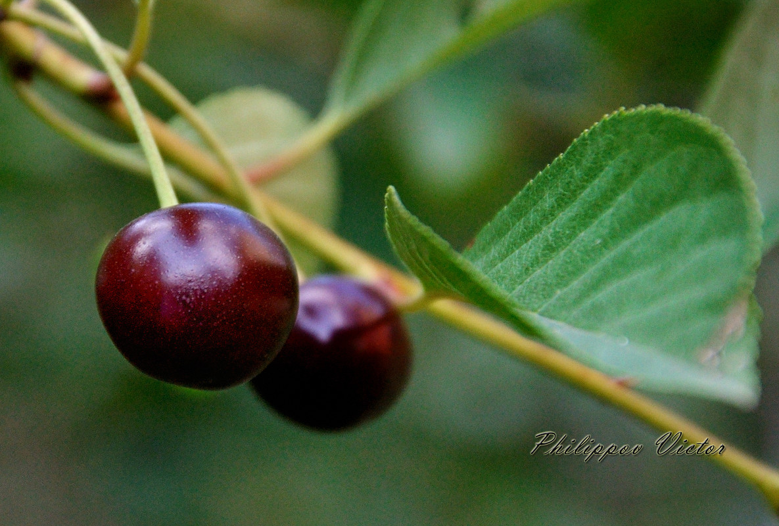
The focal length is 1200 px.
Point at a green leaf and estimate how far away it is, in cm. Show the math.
Location: (619, 256)
Opposite edges: (388, 228), (753, 272)
Span in pixels = √((753 - 388)² + (272 - 228)²) = 368 px
Real span ≈ 3.2 cm
Depth = focal length × real span / span in pixels = 1200 × 3.2 / 368 = 10.4 cm
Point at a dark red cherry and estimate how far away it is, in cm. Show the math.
Location: (198, 295)
Opposite edges: (98, 276), (294, 312)
Span in pixels = √((294 - 98)² + (312 - 276)²) = 199 px
Real span ≈ 1.8 cm
Depth = focal length × real span / span in pixels = 1200 × 1.8 / 199 = 10.9 cm
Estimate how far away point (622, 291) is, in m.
0.106
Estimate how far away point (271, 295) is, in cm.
11.2
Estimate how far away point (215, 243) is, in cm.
11.0
